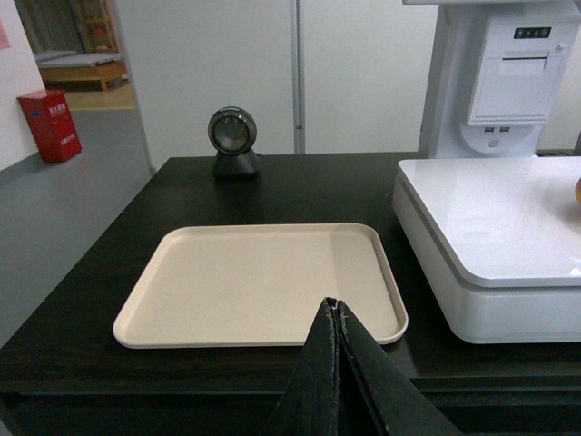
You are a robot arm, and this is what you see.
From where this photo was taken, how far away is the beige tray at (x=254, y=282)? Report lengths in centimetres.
Approx. 45.0 cm

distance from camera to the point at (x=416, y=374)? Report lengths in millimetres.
Approx. 331 mm

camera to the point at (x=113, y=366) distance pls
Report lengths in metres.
Approx. 0.350 m

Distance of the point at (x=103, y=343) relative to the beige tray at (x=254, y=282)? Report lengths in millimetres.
Approx. 174 mm

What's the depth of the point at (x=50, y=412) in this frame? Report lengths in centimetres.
Approx. 35.7 cm

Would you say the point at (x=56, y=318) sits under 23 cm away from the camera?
No

